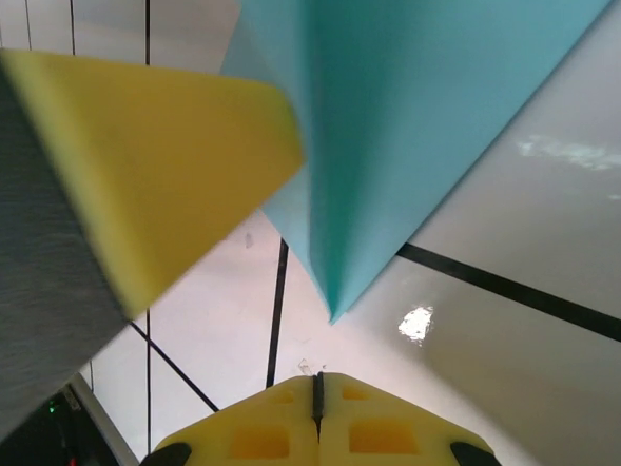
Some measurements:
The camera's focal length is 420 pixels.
Estimate the distance between the camera and pixel (78, 454). Measure in cm. Round it. Format: JSON
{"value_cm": 34}
Ranking pixel (251, 41) and pixel (500, 301) by distance from the camera, which comes out farther? Format: JSON
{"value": "pixel (251, 41)"}
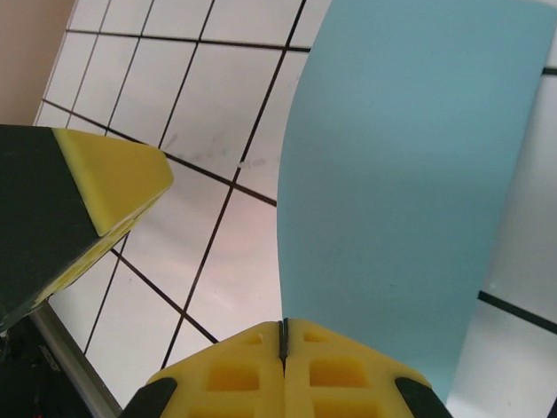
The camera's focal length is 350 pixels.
Estimate the distance between the camera and pixel (208, 31). Measure in cm. Round it. Format: JSON
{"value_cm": 29}
Ranking pixel (377, 97) and pixel (457, 177) by distance from the camera, which comes out farther? Format: JSON
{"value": "pixel (377, 97)"}
